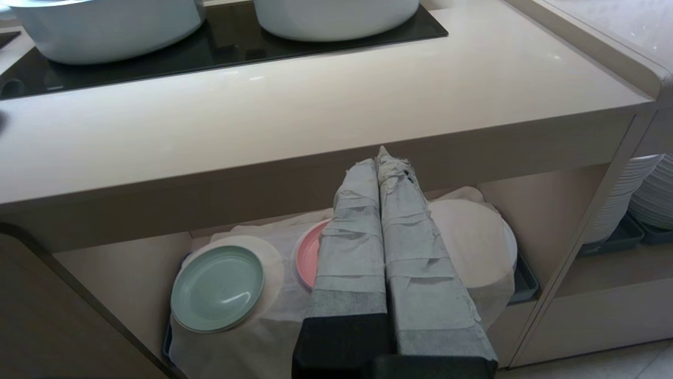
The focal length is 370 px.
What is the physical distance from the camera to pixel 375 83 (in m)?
0.53

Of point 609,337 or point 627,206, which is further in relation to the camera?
point 609,337

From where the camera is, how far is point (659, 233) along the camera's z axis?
839 millimetres

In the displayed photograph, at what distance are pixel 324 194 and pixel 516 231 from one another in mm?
565

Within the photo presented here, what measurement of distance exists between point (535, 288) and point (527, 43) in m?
0.49

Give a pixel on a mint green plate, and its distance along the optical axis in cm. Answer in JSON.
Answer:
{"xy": [217, 289], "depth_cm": 78.0}

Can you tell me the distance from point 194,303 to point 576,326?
908mm

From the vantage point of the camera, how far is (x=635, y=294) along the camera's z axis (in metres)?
0.83

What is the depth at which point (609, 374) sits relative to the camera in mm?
1017

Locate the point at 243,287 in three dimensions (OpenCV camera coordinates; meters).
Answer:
(-0.194, 0.204, 0.773)

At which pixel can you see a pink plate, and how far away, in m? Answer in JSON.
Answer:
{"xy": [307, 256], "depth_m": 0.805}

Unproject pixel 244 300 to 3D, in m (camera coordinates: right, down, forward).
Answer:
(-0.186, 0.226, 0.752)

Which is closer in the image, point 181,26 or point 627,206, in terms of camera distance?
point 181,26

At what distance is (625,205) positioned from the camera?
2.594 ft

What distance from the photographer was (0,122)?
551 mm

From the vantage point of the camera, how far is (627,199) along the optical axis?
76.9 centimetres

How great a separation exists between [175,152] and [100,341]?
396 mm

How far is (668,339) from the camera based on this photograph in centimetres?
106.4

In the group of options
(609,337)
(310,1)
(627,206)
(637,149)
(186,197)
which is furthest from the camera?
(609,337)
